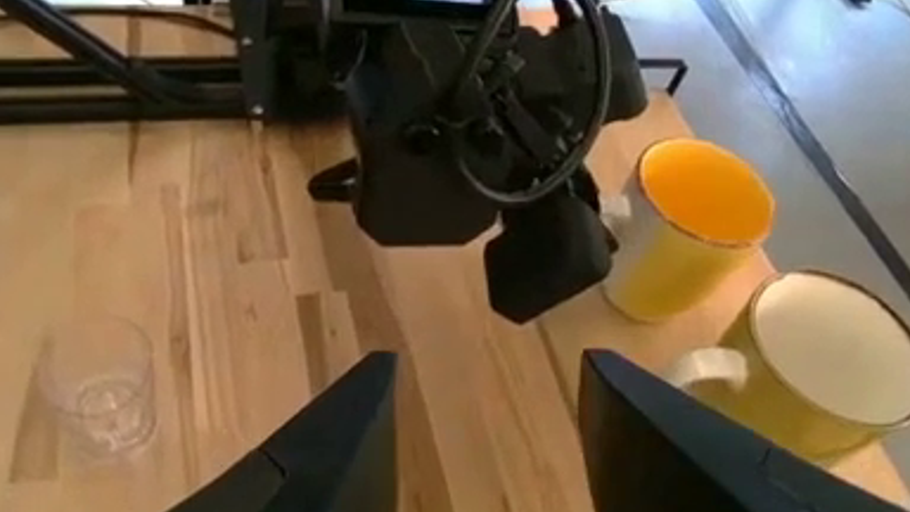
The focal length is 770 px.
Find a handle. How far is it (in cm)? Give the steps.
Position in the image: (714, 363)
Endpoints: (667, 368), (747, 368)
Span in pixels = 747 - 667 = 80 px
Physical span ~ 3.9 cm
Depth = focal length * physical span / span in pixels = 770 * 3.9 / 80 = 37.5 cm
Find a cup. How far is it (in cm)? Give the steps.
Position in the image: (693, 214)
Endpoints: (605, 295), (741, 159)
Span in pixels = sqrt((741 - 605)**2 + (295 - 159)**2) = 192 px
Physical span ~ 12.1 cm
Depth = focal length * physical span / span in pixels = 770 * 12.1 / 192 = 48.5 cm
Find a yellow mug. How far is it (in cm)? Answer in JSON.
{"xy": [816, 368], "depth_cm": 37.2}
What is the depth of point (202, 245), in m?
0.670
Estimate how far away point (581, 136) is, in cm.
30.3
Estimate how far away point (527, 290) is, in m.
0.336
